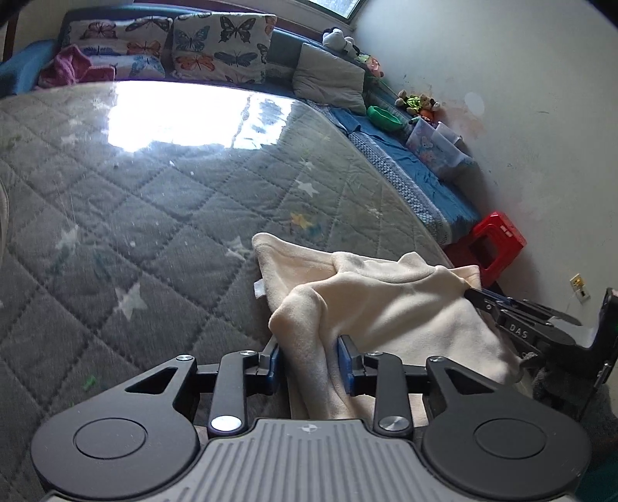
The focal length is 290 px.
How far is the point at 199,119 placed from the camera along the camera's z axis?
30.2 cm

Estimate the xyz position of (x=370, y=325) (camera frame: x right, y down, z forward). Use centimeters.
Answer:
(4.2, 3.7, 19.1)

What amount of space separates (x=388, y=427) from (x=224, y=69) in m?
1.777

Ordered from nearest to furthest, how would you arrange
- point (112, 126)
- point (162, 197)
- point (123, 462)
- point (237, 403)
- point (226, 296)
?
point (123, 462), point (237, 403), point (226, 296), point (162, 197), point (112, 126)

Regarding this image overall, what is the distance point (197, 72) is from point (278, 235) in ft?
4.996

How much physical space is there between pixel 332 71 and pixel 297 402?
2128mm

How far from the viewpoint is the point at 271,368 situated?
4.14 inches

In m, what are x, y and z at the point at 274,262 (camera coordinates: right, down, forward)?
(-0.024, -0.006, 0.192)

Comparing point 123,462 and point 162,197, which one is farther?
point 162,197

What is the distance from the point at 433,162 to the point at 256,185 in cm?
176.8

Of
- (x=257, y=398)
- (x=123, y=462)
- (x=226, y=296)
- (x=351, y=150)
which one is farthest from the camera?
(x=351, y=150)

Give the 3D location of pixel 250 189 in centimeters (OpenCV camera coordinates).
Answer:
(-5.5, -7.7, 25.8)

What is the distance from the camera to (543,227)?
1.361 meters

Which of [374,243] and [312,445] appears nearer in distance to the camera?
[312,445]

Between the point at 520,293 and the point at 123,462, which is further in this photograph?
the point at 520,293

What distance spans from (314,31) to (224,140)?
7.658 ft

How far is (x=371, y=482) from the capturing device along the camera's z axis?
0.145 ft

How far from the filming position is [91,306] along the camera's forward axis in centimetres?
13.1

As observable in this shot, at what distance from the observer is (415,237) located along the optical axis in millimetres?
349

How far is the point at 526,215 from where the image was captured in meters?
1.445

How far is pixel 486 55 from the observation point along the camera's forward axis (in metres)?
1.318

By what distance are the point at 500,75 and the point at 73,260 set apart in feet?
7.601

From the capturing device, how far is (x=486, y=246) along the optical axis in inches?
58.94
